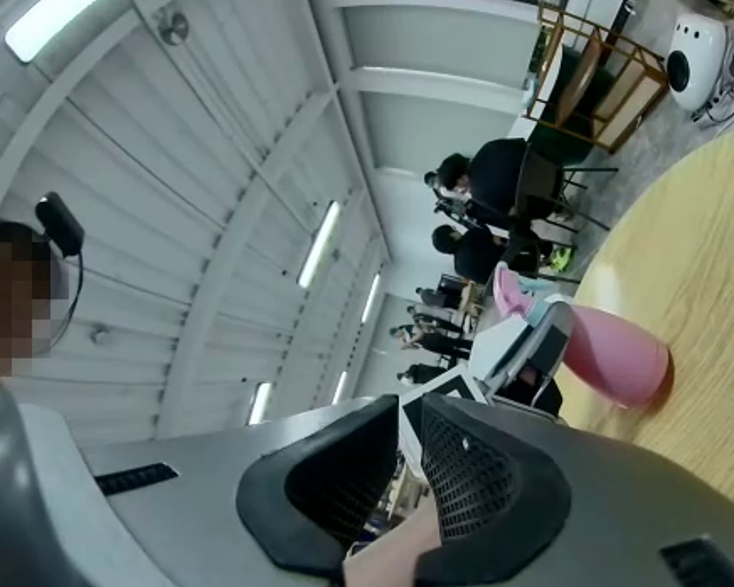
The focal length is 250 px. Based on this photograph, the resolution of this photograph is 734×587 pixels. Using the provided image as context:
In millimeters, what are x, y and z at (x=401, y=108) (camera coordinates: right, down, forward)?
(368, -2230, 2581)

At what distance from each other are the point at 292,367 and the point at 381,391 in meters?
1.418

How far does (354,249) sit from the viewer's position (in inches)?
156.46

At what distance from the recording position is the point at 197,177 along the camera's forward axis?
1.603 meters

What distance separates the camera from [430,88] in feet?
6.819

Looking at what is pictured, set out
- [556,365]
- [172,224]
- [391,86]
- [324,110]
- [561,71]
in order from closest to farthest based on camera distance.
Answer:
1. [556,365]
2. [561,71]
3. [172,224]
4. [391,86]
5. [324,110]

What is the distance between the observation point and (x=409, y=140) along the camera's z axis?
3.010 metres

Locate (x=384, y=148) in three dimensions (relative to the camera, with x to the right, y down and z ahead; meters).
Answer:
(0.220, -2.106, 3.343)

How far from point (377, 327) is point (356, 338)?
392 millimetres

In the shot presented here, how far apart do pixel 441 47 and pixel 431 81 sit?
0.356 metres

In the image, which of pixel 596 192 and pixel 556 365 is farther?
pixel 596 192

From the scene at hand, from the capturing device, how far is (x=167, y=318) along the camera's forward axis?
172.4cm

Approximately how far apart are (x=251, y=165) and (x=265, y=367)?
7.765 ft

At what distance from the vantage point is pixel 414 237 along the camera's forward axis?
383.2 centimetres

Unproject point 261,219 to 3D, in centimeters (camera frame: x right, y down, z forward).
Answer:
(-105.3, -71.4, 238.8)

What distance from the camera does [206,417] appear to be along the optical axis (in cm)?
229.2

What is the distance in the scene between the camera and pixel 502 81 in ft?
5.845

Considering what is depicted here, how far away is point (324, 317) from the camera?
12.644 feet

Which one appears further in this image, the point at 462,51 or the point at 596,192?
the point at 462,51

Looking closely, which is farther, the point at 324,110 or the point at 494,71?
the point at 324,110

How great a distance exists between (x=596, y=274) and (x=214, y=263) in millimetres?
2308

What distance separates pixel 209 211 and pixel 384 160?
8.970 feet

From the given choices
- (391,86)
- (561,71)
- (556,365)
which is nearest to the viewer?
(556,365)
